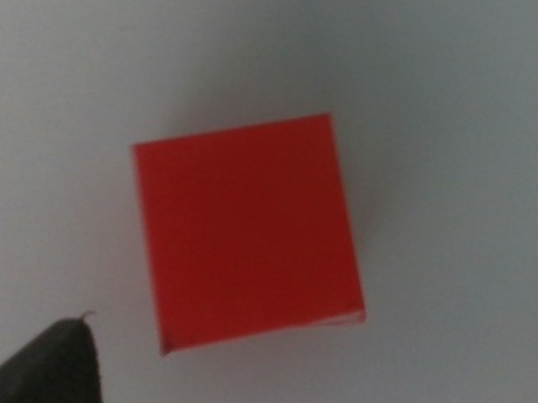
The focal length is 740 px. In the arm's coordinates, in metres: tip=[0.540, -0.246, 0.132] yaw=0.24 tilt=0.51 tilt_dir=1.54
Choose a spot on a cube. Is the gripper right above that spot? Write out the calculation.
Cube: pixel (249, 234)
Where the gripper would land: (291, 325)
Offset right in the picture ≈ -0.009 m
Offset up in the picture ≈ 0.022 m
Picture right, in the arm's axes = (cos(yaw), sin(yaw)) = (cos(0.24), sin(0.24)) = (0.971, 0.238)
Picture up, in the arm's axes = (-sin(yaw), cos(yaw)) = (-0.238, 0.971)
Move = offset right · picture right + offset up · picture up = -0.009 · (0.971, 0.238) + 0.022 · (-0.238, 0.971) = (-0.014, 0.019) m
Target = tip + move = (0.540, -0.246) + (-0.014, 0.019) = (0.526, -0.227) m
Distance to move = √((-0.014)² + 0.019²) = 0.024 m
Lined up (within 0.02 m)? 0.024 ≥ 0.02, so no
